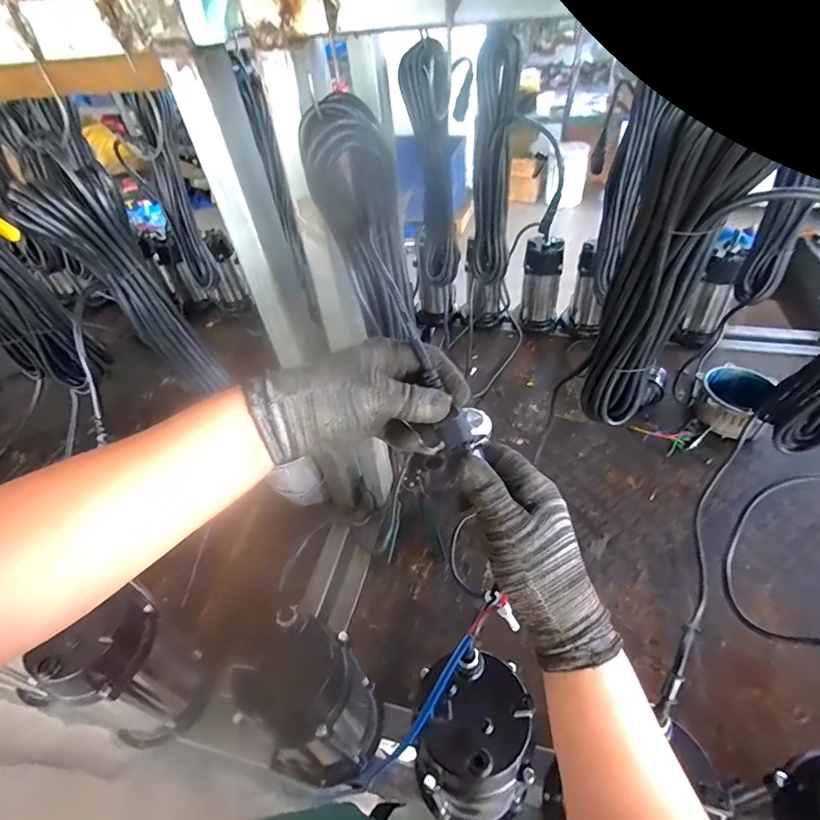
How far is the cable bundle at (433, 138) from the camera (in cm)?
76.0
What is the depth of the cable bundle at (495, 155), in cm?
73.1
